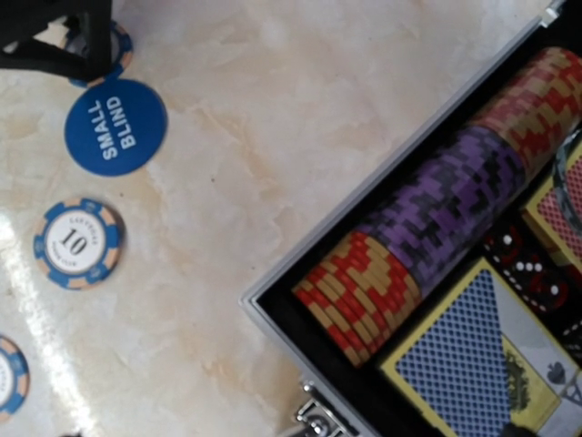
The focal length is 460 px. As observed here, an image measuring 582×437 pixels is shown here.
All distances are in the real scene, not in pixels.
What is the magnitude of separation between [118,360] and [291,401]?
0.251 feet

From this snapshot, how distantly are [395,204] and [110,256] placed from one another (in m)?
0.12

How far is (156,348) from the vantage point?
0.19 m

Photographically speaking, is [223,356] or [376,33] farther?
[376,33]

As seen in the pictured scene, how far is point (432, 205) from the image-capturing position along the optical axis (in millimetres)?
170

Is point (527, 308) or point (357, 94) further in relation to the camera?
point (357, 94)

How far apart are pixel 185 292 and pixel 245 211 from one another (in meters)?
0.04

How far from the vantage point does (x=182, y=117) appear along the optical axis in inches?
8.45

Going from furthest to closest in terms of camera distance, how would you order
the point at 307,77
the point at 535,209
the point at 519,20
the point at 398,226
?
the point at 519,20 → the point at 307,77 → the point at 535,209 → the point at 398,226

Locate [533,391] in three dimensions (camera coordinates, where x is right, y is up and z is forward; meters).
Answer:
(0.104, -0.073, 0.175)

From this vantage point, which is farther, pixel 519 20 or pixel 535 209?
pixel 519 20

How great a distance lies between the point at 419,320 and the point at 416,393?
0.096 feet

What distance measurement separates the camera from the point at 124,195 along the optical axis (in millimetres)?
205

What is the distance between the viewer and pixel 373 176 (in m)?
0.18

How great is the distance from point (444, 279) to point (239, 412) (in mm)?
103

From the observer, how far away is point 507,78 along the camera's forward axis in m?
0.20

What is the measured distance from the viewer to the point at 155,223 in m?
0.20

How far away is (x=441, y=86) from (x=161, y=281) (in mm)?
169

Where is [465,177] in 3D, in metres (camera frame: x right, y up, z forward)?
(0.069, 0.016, 0.173)

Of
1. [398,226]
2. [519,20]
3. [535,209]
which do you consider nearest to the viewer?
[398,226]

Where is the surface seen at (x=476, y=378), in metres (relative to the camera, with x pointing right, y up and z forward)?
(0.077, -0.064, 0.174)

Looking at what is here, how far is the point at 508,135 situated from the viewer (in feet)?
0.59

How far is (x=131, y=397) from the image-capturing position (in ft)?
0.61
